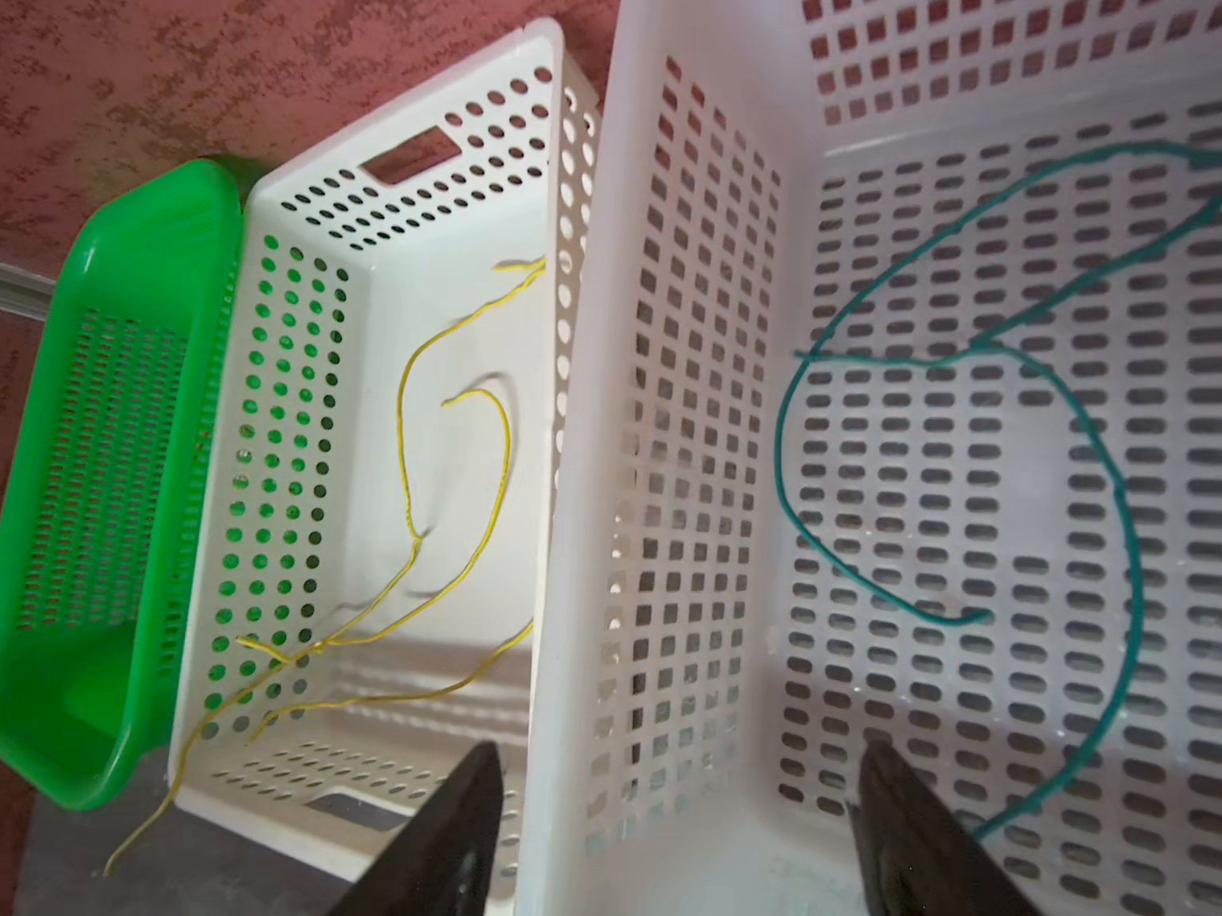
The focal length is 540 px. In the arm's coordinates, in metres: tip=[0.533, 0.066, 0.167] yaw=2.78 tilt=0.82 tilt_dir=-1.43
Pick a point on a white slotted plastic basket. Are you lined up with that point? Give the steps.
White slotted plastic basket: at (812, 129)
Going straight down, the gripper lands at: (835, 686)
Gap right in the image ≈ 0.009 m (as if seen from straight overhead; perspective puts the point's pixel left of the landing spot)
Gap up in the image ≈ 0.219 m
Image right, in the arm's axes = (cos(yaw), sin(yaw)) = (cos(2.78), sin(2.78)) = (-0.935, 0.354)
Image up, in the arm's axes = (-sin(yaw), cos(yaw)) = (-0.354, -0.935)
Move = gap right * image right + gap up * image up = 0.009 * (-0.935, 0.354) + 0.219 * (-0.354, -0.935) = (-0.086, -0.202) m
Target = tip + move = (0.533, 0.066) + (-0.086, -0.202) = (0.447, -0.136) m
Distance to move = sqrt((-0.086)^2 + (-0.202)^2) = 0.220 m
Lined up (within 0.02 m)? 0.220 >= 0.02, so no
